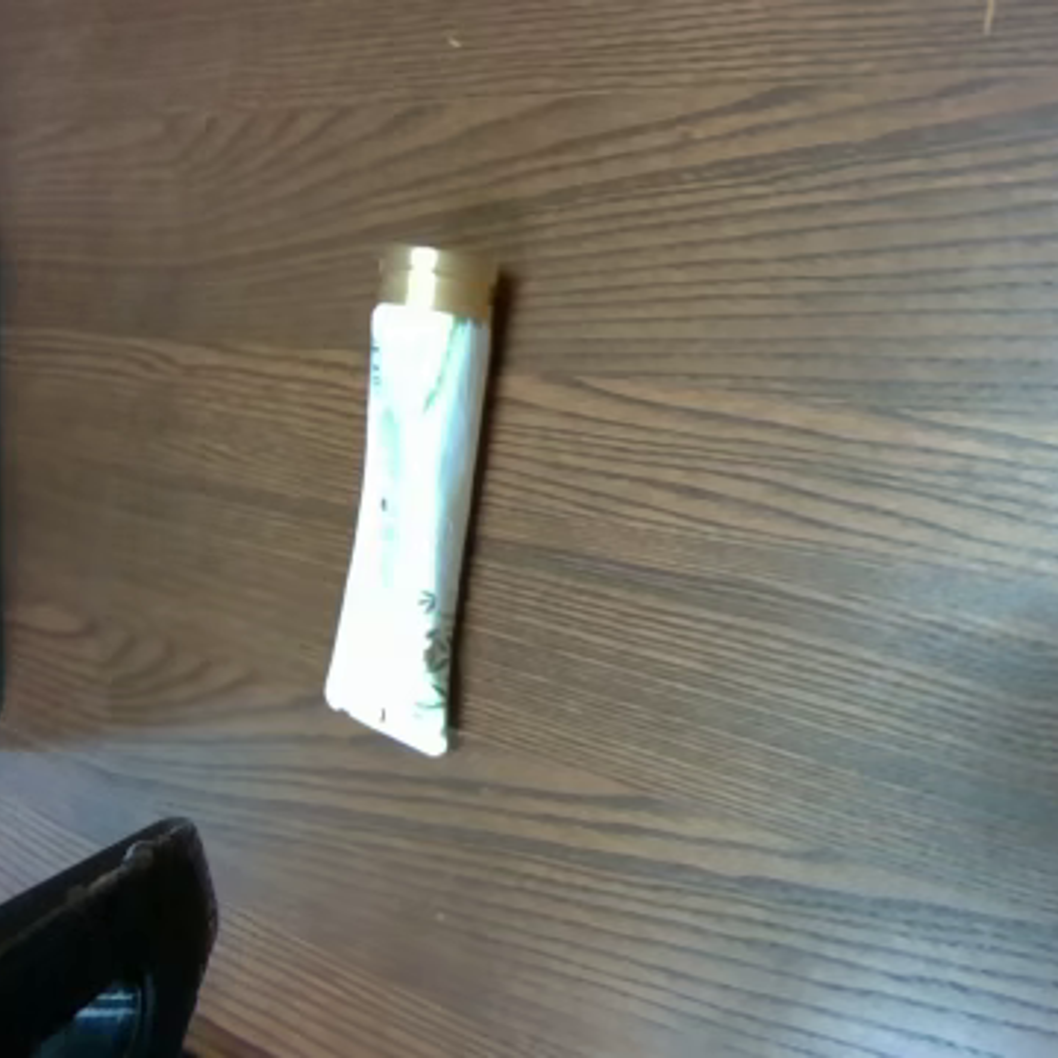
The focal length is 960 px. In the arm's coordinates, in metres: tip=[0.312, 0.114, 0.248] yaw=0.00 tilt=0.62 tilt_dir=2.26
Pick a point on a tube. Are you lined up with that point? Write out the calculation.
Tube: pixel (430, 324)
Spot straight below the gripper: (978, 649)
Gap right in the image ≈ -0.207 m
Gap up in the image ≈ 0.126 m
Image right, in the arm's axes = (cos(yaw), sin(yaw)) = (cos(0.00), sin(0.00)) = (1.000, 0.000)
Image up, in the arm's axes = (-sin(yaw), cos(yaw)) = (0.000, 1.000)
Move = gap right * image right + gap up * image up = -0.207 * (1.000, 0.000) + 0.126 * (0.000, 1.000) = (-0.207, 0.126) m
New position = tip + move = (0.312, 0.114) + (-0.207, 0.126) = (0.105, 0.240) m
Distance to move = sqrt((-0.207)^2 + 0.126^2) = 0.242 m
Lined up (within 0.02 m)? 0.242 >= 0.02, so no
